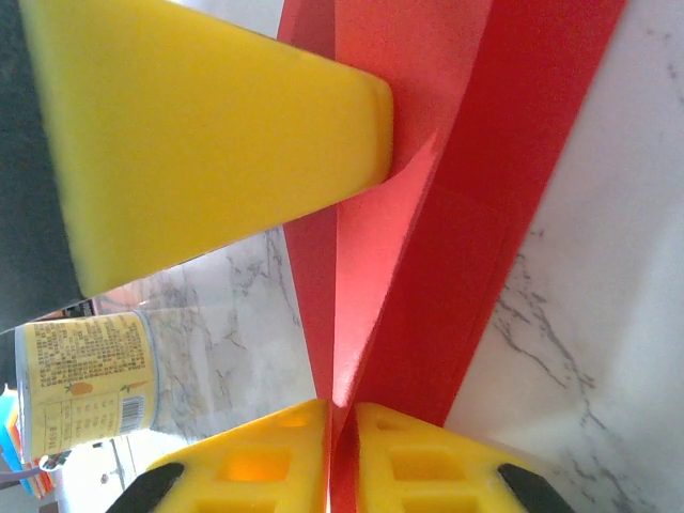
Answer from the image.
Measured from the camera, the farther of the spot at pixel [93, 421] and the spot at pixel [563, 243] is the spot at pixel [93, 421].
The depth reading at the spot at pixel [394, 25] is 7 cm.
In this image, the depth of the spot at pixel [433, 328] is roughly 8 cm.
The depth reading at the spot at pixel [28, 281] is 5 cm.
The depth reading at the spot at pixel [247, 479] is 7 cm.
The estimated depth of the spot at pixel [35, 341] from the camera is 22 cm.
